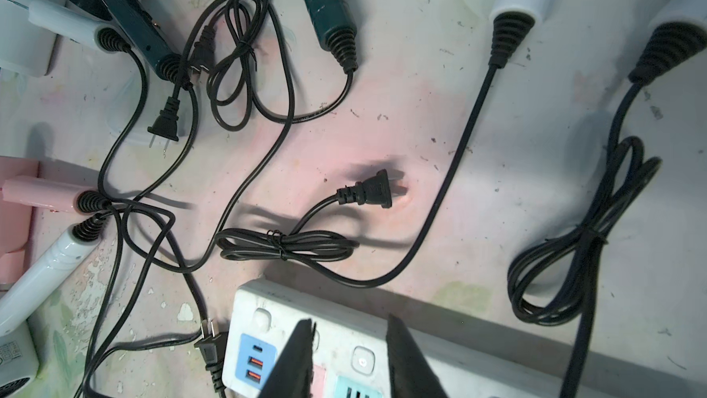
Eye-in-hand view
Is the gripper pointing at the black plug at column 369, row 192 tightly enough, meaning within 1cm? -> no
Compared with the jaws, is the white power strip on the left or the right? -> Hmm, right.
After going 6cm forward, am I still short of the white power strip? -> no
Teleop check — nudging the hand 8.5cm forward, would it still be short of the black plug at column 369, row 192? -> yes
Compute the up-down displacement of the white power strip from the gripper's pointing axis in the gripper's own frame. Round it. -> Target offset 9cm down.
